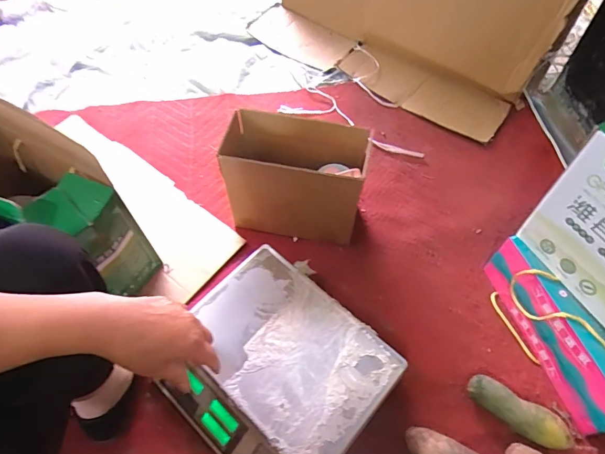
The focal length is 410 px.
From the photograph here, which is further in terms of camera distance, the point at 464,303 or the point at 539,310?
the point at 464,303

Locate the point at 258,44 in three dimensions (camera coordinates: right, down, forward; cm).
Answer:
(-14.5, -60.4, 134.8)

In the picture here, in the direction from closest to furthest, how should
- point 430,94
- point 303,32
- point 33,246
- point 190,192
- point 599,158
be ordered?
point 33,246
point 599,158
point 190,192
point 430,94
point 303,32

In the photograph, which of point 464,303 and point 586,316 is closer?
point 586,316

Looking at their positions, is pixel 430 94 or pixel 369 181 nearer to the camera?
pixel 369 181

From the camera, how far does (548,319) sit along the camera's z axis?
0.692m

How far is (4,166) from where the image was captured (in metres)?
0.796

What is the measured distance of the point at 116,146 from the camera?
1.065m

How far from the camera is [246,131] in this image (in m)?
0.820

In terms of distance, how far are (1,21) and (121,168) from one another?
935 millimetres

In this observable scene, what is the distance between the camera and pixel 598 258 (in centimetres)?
61.7

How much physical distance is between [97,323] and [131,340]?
0.105 ft

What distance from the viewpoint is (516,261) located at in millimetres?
764

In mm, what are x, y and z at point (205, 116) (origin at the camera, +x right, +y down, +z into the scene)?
(-268, -309, 1141)

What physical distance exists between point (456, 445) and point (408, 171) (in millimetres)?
615

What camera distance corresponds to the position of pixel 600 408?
63.3cm

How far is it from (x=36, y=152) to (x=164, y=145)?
14.76 inches

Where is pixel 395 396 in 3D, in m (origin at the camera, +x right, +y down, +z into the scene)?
(0.172, 0.310, 0.751)

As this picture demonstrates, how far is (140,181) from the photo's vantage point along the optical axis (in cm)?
101.2

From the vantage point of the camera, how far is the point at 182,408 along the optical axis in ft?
2.315

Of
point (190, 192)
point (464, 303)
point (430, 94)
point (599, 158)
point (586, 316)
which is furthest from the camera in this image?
point (430, 94)

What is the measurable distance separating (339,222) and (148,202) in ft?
1.532

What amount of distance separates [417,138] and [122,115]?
80.0 centimetres
